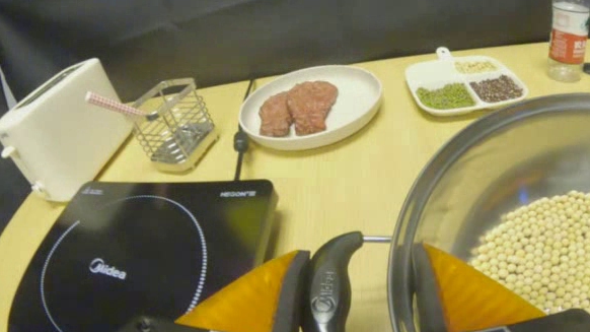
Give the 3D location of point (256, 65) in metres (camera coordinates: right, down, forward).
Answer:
(-0.082, -0.226, 0.624)

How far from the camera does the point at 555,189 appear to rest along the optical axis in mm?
190

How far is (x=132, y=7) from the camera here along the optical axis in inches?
21.45

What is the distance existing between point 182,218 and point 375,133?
262mm

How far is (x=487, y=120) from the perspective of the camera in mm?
183

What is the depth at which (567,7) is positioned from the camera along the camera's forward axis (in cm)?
28.2

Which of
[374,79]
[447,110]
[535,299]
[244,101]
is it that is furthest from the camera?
[244,101]

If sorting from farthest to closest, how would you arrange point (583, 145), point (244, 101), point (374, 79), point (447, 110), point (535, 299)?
1. point (244, 101)
2. point (374, 79)
3. point (447, 110)
4. point (583, 145)
5. point (535, 299)

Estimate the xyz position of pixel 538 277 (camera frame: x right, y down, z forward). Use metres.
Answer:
(0.149, 0.093, 0.156)

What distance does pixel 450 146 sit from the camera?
179 mm

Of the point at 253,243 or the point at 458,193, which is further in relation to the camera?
the point at 253,243

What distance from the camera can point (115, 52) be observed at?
0.627 metres

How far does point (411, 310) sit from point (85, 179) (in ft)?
1.722

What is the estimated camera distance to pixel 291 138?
1.305 ft

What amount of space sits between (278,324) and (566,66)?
0.533m

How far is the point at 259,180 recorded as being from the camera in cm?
31.1

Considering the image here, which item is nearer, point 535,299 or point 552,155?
point 535,299

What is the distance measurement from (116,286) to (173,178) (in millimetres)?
236

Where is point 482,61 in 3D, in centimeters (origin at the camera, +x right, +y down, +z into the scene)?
(31.3, -19.2, 45.0)

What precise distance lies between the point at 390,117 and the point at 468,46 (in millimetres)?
294

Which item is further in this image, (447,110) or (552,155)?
(447,110)

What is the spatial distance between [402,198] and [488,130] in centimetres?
14.5

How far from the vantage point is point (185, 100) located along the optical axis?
486mm
